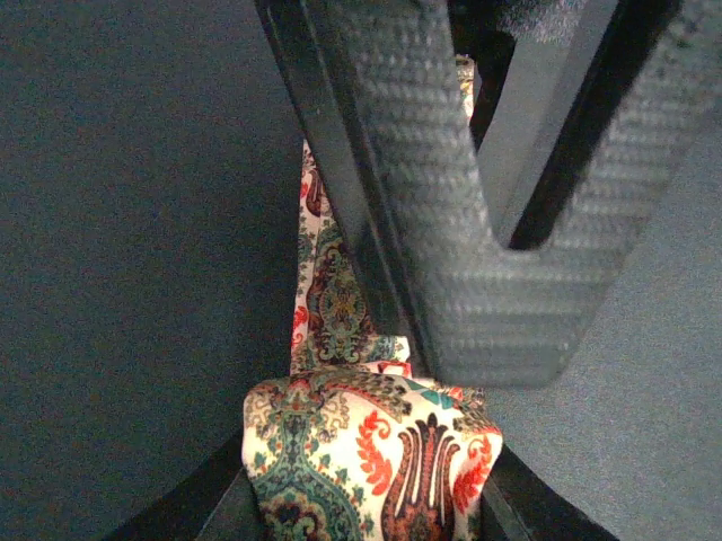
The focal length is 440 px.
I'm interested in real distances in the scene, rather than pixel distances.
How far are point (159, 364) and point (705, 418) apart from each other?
5.24 inches

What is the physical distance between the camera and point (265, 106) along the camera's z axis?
0.140m

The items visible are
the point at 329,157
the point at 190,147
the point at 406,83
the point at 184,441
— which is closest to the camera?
the point at 406,83

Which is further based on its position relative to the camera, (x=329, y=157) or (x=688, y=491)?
(x=688, y=491)

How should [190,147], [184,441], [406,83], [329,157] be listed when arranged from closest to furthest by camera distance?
[406,83]
[329,157]
[184,441]
[190,147]

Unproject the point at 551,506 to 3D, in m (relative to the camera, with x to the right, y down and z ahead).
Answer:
(0.024, 0.029, 0.055)

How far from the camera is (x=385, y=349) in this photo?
8.8 centimetres

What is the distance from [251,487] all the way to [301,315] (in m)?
0.039

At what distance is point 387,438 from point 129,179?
0.107 metres

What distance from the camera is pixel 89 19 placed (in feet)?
0.496

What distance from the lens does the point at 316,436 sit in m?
0.062

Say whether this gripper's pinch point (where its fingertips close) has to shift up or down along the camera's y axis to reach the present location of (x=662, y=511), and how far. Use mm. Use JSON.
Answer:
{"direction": "down", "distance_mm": 20}

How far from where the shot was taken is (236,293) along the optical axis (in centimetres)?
11.4

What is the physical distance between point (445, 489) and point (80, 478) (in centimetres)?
8.1

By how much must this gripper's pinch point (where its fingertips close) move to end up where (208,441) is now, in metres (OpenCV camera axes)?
(-0.035, 0.005, 0.004)

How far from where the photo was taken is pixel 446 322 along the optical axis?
0.149 ft

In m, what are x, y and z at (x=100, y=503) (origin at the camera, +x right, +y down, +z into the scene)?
(-0.056, 0.049, 0.093)

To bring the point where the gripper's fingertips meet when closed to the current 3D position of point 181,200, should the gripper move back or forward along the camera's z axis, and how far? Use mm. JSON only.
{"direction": "forward", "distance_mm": 28}

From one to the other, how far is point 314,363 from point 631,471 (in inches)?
3.05

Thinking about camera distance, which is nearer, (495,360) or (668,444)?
(495,360)

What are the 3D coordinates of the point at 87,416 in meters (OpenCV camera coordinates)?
(-0.063, 0.033, 0.100)

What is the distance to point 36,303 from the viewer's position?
4.31 inches

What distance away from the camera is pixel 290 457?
0.061 m

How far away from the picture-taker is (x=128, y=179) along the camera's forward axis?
12.6cm

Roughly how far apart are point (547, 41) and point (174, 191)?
100mm

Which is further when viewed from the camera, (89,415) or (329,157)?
(89,415)

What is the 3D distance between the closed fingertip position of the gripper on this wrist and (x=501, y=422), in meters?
0.033
